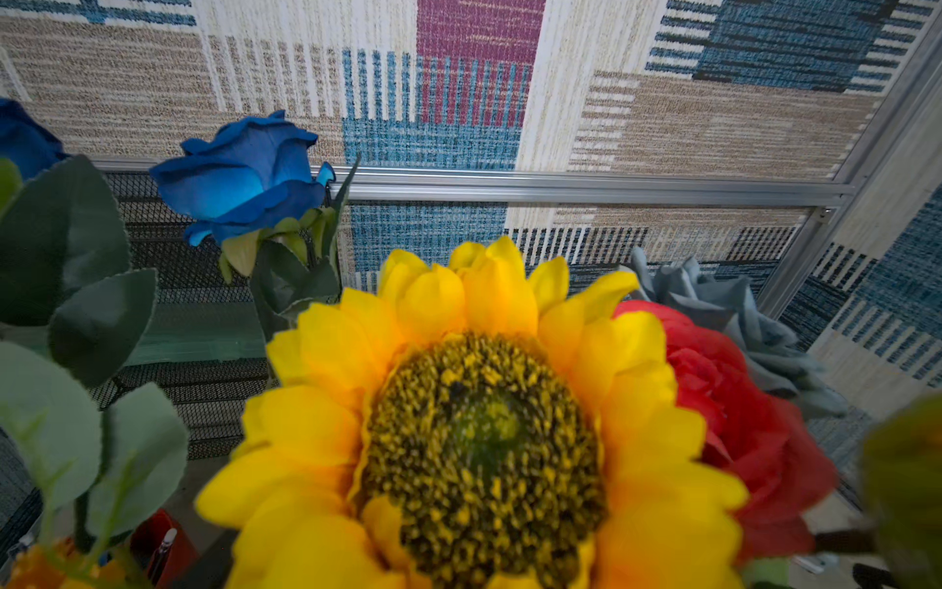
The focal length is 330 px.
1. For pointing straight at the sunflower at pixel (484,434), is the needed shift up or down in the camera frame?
The gripper should go up.
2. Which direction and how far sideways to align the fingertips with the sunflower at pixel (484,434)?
From here, 0.6 cm to the right.
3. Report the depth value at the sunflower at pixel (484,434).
7.3 cm or so.
